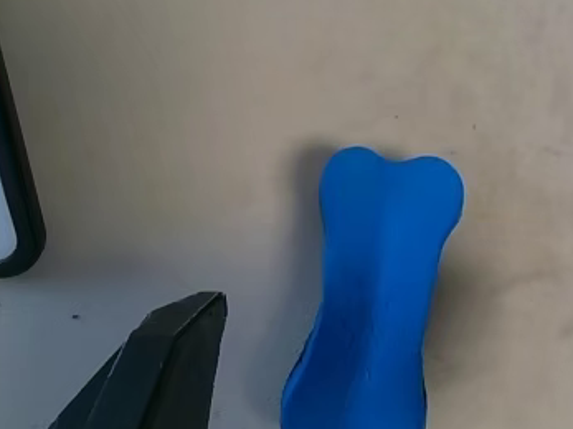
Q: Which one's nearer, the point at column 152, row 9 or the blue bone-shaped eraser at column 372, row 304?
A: The closer one is the blue bone-shaped eraser at column 372, row 304.
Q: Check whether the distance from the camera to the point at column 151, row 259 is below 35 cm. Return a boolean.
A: True
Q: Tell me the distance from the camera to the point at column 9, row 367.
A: I'd say 17.2 cm.
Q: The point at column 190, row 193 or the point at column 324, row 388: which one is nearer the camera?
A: It's the point at column 324, row 388.
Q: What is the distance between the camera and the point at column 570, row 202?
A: It's 16.3 cm away.
